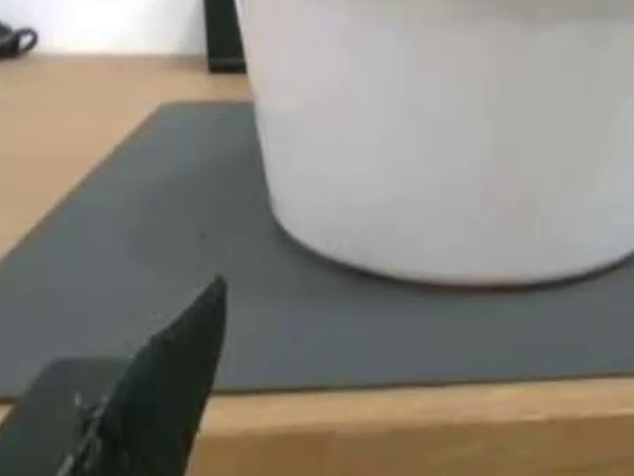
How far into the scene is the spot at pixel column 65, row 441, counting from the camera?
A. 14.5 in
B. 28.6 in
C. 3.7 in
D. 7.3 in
C. 3.7 in
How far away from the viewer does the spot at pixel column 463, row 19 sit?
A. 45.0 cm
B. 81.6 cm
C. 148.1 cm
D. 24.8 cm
D. 24.8 cm
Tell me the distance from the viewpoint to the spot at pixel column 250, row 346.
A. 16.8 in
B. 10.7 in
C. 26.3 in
B. 10.7 in
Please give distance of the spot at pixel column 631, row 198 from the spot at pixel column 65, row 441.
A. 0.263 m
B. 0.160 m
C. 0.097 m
A. 0.263 m
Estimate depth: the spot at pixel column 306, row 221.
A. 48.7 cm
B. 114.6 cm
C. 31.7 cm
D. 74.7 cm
C. 31.7 cm
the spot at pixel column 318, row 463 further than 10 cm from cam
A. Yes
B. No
A. Yes
